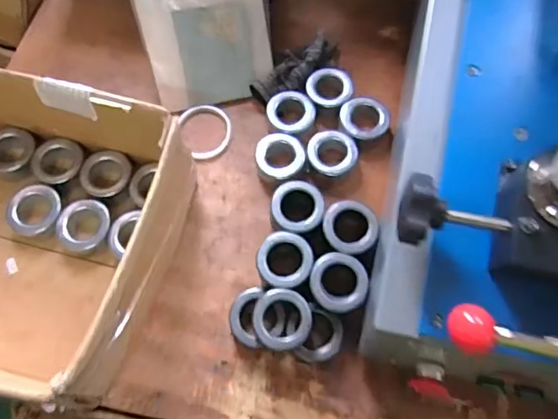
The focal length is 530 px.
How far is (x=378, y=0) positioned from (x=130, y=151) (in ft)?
1.50

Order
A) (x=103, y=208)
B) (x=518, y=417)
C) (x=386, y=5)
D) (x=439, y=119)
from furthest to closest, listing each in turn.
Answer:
(x=386, y=5) > (x=103, y=208) > (x=518, y=417) > (x=439, y=119)

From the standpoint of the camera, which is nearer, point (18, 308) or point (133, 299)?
point (133, 299)

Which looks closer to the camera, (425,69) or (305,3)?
(425,69)

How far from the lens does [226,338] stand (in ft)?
2.24

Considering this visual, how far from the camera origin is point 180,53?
74.7 cm

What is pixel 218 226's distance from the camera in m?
0.71

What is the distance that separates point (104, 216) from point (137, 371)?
197 millimetres

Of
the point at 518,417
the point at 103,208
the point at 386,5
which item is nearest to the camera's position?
the point at 518,417

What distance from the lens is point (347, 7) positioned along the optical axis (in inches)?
33.29

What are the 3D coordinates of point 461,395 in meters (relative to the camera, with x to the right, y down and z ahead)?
(0.222, 0.224, 0.660)

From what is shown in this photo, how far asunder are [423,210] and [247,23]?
437 millimetres

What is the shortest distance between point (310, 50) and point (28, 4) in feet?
1.57

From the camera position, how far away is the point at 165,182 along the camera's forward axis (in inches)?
23.23

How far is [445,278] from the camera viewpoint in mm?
507

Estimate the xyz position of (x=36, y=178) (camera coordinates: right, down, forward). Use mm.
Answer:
(-331, -43, 732)

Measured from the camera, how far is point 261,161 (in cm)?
73.6

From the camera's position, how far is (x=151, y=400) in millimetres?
656

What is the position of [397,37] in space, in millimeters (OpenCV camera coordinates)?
(194, -281, 842)

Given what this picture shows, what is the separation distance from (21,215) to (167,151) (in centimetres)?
26.7

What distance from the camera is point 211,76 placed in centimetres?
76.9

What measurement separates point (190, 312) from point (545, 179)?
441 millimetres

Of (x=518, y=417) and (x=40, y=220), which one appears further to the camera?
(x=40, y=220)
